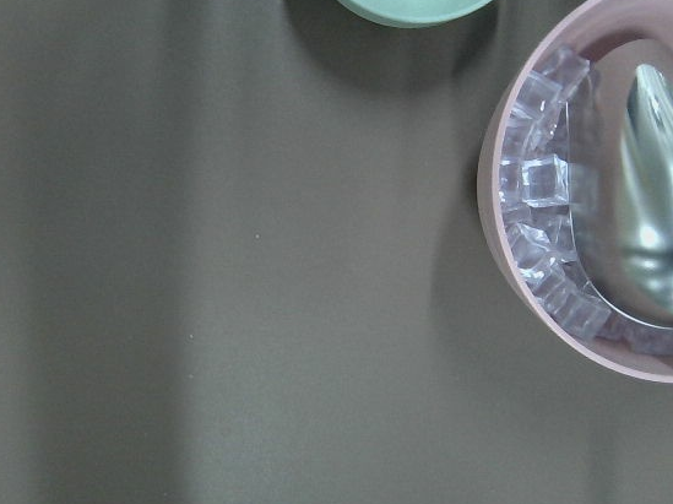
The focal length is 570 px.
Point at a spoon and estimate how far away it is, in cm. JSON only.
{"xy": [633, 160], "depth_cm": 28.5}
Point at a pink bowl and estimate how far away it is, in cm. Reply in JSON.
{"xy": [649, 6], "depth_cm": 28.5}
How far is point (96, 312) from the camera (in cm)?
34.5
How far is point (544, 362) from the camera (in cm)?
36.6
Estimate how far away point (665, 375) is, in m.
0.273
